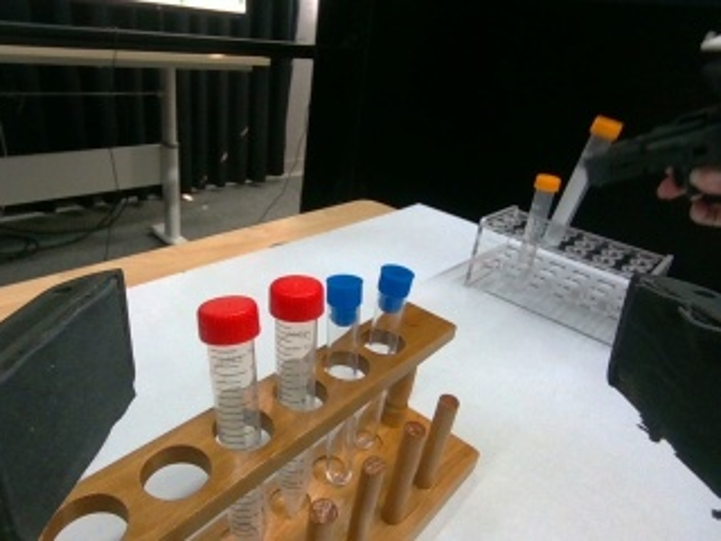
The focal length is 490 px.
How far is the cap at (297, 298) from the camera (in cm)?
18.8
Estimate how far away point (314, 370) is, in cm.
20.4
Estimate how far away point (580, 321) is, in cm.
45.7
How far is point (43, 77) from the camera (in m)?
1.759
